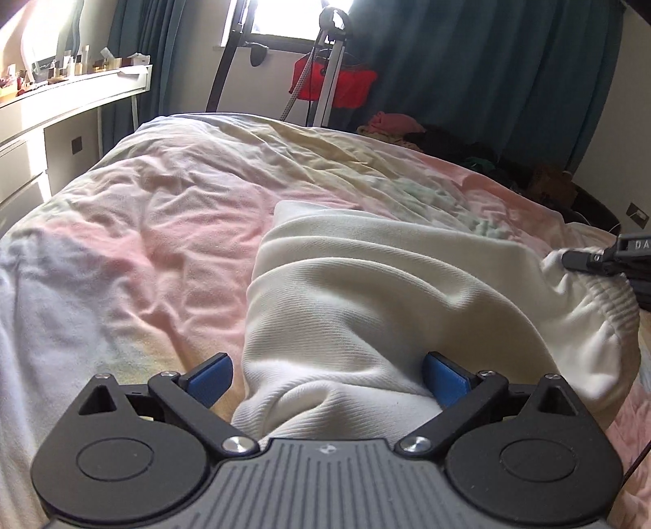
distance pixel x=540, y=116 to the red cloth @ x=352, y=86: 1252 millimeters.
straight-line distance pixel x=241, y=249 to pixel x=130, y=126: 1749 millimeters.
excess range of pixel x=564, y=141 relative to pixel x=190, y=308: 1176 millimeters.
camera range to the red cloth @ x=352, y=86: 1068 millimeters.
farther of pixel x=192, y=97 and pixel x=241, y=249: Pixel x=192, y=97.
